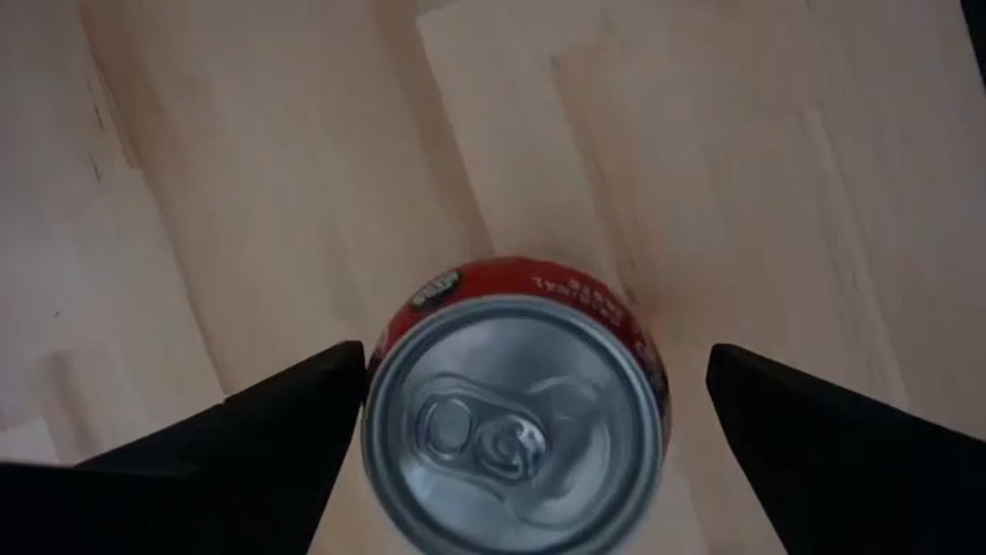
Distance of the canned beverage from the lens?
3.5 inches.

